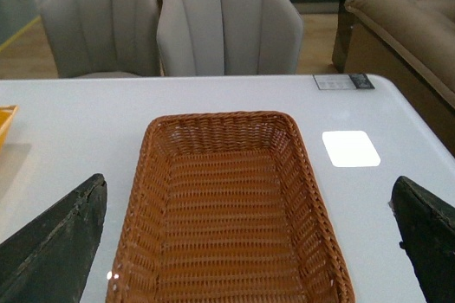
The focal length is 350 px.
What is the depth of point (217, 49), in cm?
111.9
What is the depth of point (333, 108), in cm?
73.9
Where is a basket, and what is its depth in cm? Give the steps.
Pixel: (227, 229)
Endpoints: (126, 211), (326, 211)
Span in the image = 326 − 126 = 200 px
Physical span ≈ 23.8 cm
Distance from the camera = focal length × physical span / span in the image = 350 × 23.8 / 200 = 41.6 cm
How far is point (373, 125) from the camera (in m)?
0.689
